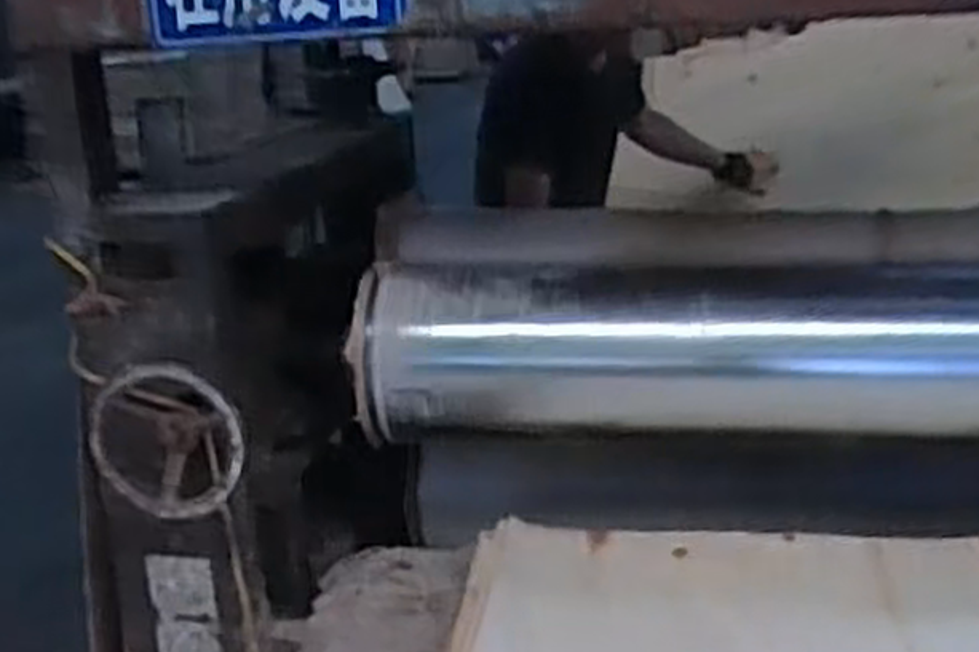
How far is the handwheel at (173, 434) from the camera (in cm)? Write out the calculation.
Edge pixels: (166, 361), (166, 521)
Actual size ≈ 16.6 cm
Size in pixels = 521 - 361 = 160 px
Focal length ≈ 1240 px
Depth = focal length × actual size / size in pixels = 1240 × 16.6 / 160 = 128.7 cm
